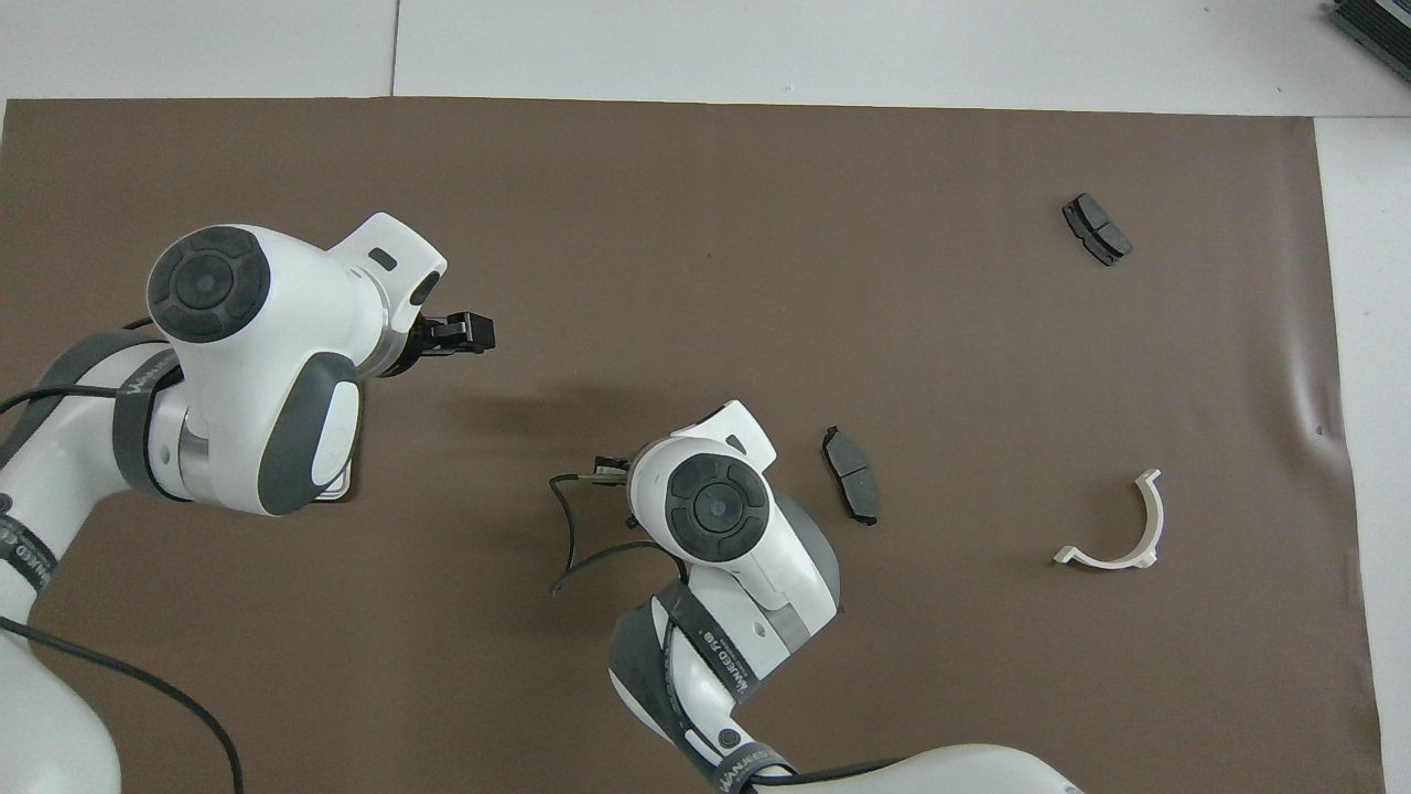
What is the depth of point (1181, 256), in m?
0.904
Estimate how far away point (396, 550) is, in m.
0.851
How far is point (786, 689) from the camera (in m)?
0.842
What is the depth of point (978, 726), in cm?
83.5
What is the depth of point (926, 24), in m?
0.960
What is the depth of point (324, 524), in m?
0.849
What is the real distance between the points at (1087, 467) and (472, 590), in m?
0.718
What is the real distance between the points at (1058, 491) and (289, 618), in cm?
87.3
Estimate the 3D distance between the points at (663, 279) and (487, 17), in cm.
40.7
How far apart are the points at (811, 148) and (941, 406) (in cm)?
35.1
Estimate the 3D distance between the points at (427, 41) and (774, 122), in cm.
44.4
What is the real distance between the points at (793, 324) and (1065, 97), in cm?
45.0
